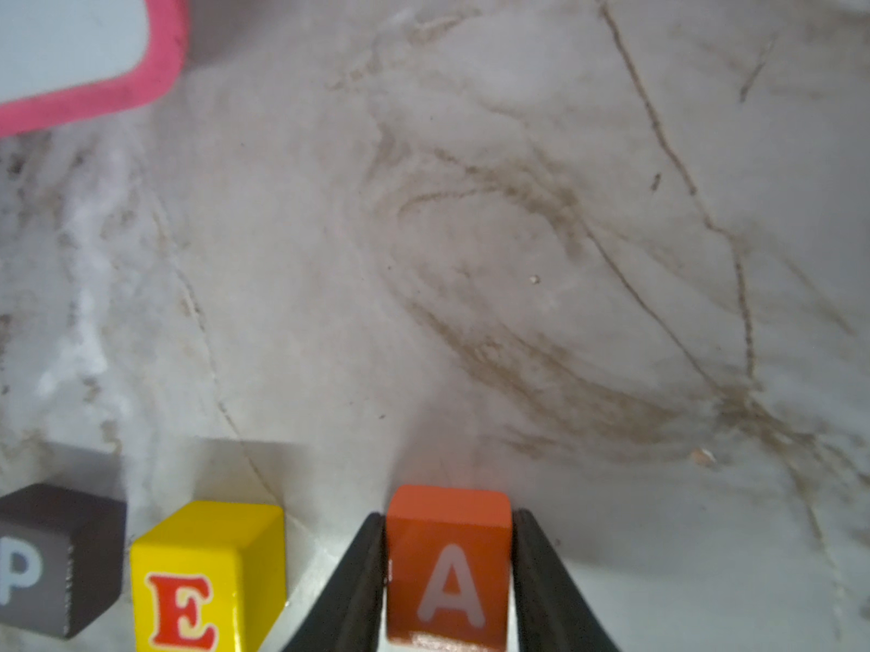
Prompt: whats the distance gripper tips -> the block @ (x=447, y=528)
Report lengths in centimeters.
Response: 1.4 cm.

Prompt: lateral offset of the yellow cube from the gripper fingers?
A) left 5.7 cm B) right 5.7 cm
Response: A

